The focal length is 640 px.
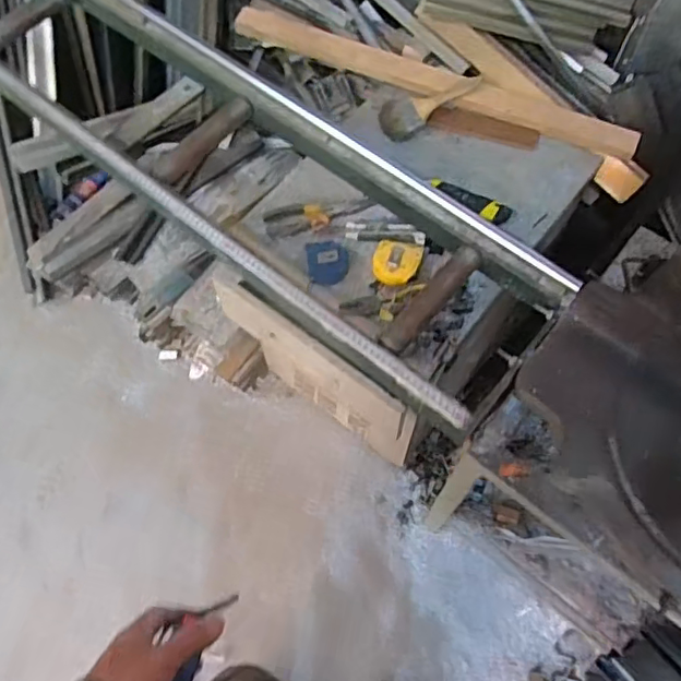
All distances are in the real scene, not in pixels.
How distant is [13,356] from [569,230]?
136.3 centimetres

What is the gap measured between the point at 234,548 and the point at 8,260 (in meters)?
0.998

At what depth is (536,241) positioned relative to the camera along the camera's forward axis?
3.327ft

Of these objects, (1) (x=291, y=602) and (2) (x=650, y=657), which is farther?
(1) (x=291, y=602)

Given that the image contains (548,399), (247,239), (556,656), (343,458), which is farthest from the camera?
(343,458)

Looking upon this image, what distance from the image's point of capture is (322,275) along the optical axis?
96.6cm

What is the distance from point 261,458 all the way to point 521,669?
0.713m

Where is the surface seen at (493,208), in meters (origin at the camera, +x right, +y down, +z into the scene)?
(0.244, -0.209, 1.012)

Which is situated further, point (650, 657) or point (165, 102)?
point (165, 102)

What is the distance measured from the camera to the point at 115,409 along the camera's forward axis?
1.563 meters

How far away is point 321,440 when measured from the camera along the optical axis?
1.543 meters

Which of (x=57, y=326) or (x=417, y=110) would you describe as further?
(x=57, y=326)

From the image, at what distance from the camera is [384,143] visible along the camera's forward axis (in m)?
1.096

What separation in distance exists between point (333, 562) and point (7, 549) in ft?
2.396

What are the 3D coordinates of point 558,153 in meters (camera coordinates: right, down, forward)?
(0.372, -0.320, 1.088)

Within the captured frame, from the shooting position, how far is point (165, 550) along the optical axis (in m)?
1.431

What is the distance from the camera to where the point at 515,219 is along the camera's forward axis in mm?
1028

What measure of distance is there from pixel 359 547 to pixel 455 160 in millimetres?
834

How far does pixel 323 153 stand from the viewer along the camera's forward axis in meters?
1.031

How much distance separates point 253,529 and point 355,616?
29.0 cm

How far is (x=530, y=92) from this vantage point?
1.134 meters

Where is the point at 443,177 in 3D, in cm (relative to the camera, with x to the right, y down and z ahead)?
(17.4, -27.6, 107.7)

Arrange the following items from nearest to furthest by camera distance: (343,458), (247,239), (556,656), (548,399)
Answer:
(548,399), (247,239), (556,656), (343,458)
